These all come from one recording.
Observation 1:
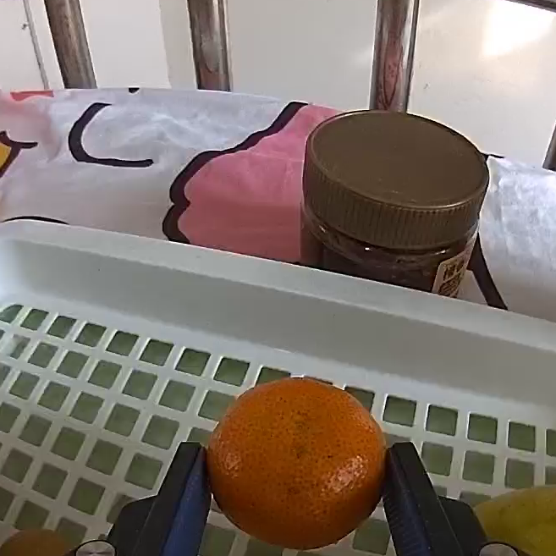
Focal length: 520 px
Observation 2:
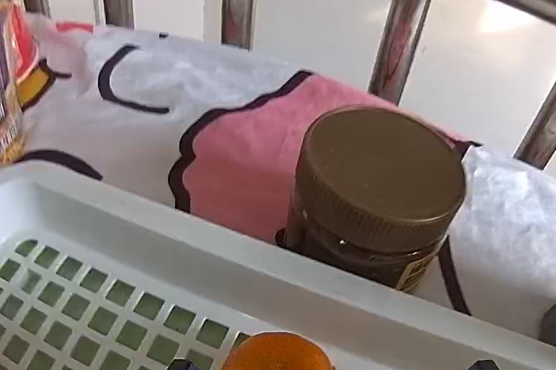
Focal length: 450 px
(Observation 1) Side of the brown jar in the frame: right.
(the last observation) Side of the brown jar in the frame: right.
